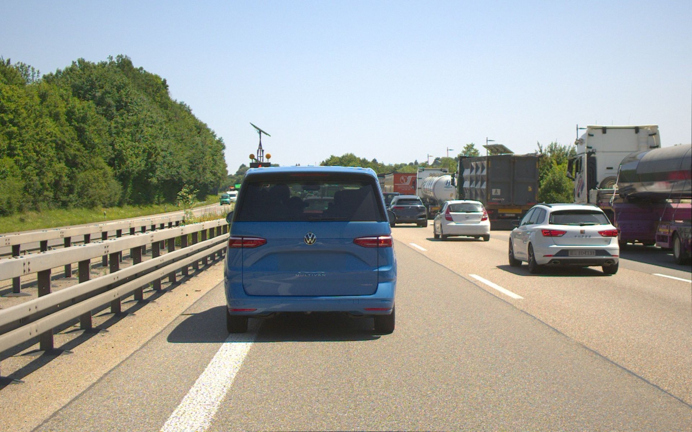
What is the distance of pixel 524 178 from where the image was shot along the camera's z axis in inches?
2336

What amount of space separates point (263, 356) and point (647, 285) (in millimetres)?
11174

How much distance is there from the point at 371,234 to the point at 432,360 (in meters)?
1.78

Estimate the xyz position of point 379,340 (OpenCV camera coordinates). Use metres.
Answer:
(0.38, 1.37, 13.22)

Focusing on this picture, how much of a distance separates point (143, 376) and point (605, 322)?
22.2 feet

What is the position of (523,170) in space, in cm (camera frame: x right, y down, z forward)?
(866, -197, 5930)

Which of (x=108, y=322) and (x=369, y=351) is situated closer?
(x=369, y=351)

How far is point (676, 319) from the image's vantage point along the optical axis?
1561cm

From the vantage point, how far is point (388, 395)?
9.48m

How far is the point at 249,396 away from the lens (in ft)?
31.0

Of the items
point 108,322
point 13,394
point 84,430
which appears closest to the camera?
point 84,430

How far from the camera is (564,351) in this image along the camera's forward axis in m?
12.3

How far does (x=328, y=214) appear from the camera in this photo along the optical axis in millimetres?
12881

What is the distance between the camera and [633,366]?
11.3 metres

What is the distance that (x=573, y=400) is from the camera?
933cm

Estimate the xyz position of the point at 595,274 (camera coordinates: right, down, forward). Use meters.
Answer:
(5.01, 1.25, 24.53)

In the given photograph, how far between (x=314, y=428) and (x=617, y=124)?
110 feet

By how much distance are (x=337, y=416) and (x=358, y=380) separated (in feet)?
5.56

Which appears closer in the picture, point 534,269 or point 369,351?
point 369,351

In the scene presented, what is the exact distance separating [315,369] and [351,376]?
0.45 metres

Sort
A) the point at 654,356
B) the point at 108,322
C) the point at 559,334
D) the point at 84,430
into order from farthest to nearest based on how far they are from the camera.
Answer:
the point at 108,322
the point at 559,334
the point at 654,356
the point at 84,430

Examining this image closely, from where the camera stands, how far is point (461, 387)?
9.99 metres

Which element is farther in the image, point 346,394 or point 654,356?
point 654,356
